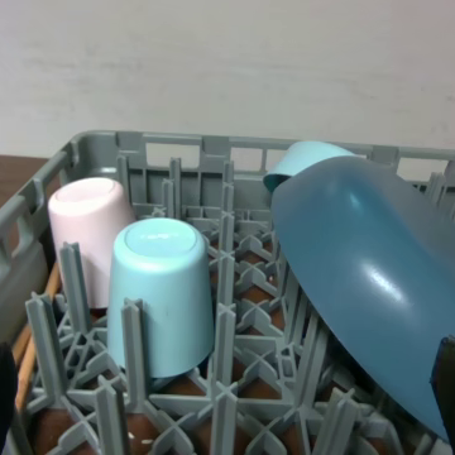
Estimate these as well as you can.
How far past the fingertips, in the pointing direction, is the blue plate at 406,291? Roughly is fine. Say it as you would aloud.
eight centimetres

Is the blue plate at 406,291 located on the left relative to the gripper in this image?
no

